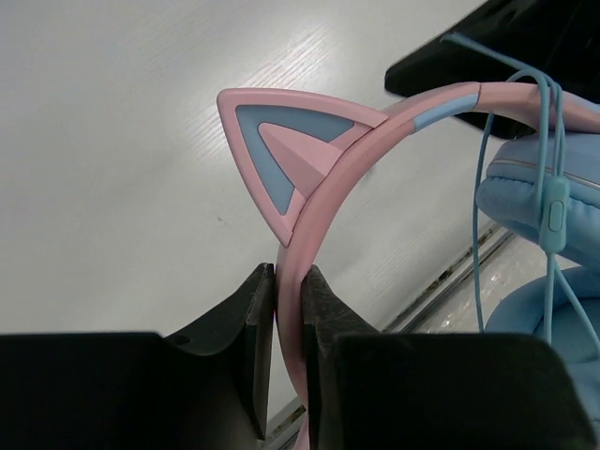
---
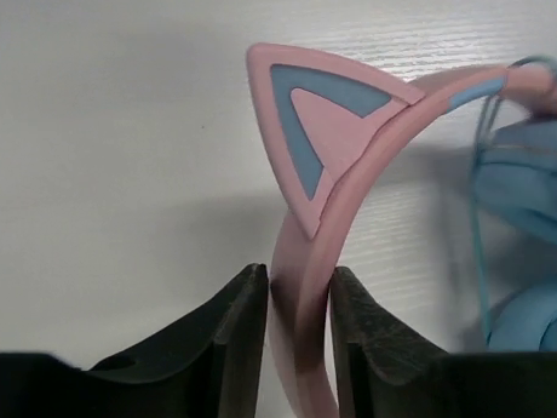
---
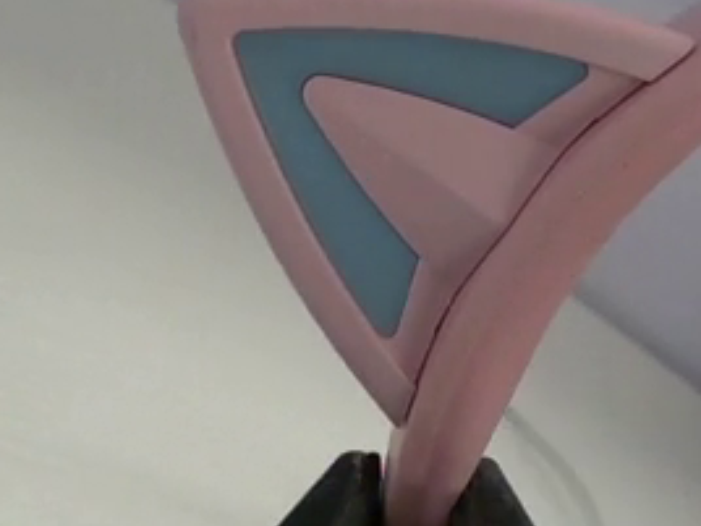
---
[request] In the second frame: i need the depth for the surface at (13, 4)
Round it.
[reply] Roughly 22 cm.
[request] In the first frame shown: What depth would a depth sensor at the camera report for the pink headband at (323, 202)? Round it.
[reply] Roughly 11 cm.
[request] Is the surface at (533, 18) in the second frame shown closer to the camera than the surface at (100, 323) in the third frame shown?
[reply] Yes.
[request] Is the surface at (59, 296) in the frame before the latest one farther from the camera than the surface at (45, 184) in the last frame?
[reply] No.
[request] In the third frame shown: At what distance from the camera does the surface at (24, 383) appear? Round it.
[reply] Roughly 44 cm.
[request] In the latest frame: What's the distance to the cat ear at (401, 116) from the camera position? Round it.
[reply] Roughly 11 cm.
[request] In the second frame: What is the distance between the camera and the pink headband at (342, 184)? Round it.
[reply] Roughly 12 cm.
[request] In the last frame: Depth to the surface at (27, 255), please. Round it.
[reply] Roughly 47 cm.
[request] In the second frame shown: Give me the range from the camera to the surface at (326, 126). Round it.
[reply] Roughly 12 cm.
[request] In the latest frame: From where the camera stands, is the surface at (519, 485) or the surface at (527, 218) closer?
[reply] The surface at (527, 218).
